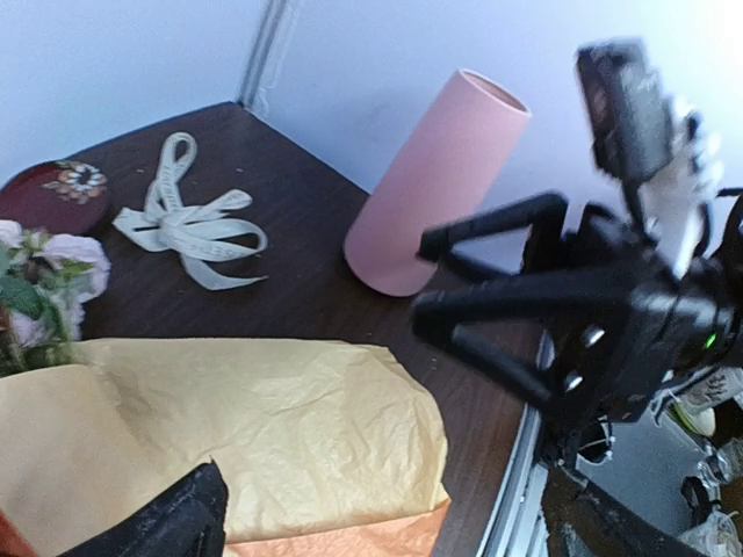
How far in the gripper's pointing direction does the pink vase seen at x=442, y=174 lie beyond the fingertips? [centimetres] Roughly 32.5 centimetres ahead of the tips.
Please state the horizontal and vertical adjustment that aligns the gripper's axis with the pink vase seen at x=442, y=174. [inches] To line the gripper up with the pink vase seen at x=442, y=174 in its own frame, it should move 2.2 inches to the right and 1.5 inches up.
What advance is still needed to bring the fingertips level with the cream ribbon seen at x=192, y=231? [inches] Looks like 13.0 inches.
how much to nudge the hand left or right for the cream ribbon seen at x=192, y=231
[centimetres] Close to 21.8 centimetres to the left.
